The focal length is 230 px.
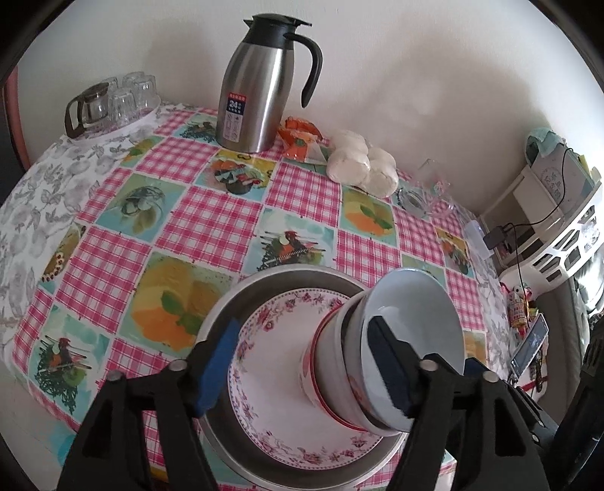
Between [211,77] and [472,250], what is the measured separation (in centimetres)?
80.1

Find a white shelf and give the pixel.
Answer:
[559,219]

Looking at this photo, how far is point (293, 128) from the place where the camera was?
434 mm

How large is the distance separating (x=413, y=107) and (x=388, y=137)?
11.4cm

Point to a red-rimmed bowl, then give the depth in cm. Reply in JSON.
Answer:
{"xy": [307, 370], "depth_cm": 15.4}

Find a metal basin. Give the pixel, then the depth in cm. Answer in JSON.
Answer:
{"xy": [223, 302], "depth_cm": 18.9}

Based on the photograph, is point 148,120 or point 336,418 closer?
point 336,418

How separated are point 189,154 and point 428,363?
0.441 m

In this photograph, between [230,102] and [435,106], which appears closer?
[230,102]

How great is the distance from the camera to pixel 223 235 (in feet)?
0.972

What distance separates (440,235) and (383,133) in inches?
11.84

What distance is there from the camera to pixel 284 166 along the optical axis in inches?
15.99

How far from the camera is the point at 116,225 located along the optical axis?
0.809ft

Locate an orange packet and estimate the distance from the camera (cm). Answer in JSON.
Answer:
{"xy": [298, 140], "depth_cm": 39.5}

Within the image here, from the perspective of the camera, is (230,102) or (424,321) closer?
(424,321)

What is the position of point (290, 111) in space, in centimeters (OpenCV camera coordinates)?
(-2.7, -37.6, 50.0)

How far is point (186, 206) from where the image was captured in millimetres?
301

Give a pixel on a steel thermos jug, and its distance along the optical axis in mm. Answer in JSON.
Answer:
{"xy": [261, 83], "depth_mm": 293}

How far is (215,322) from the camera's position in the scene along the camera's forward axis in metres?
0.177

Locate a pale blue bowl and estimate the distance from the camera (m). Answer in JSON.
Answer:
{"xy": [415, 321], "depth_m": 0.161}

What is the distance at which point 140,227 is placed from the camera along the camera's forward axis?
0.854 ft

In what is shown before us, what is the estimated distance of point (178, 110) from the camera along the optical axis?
1.409ft

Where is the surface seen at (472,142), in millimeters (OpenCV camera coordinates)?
(491, -335, 461)
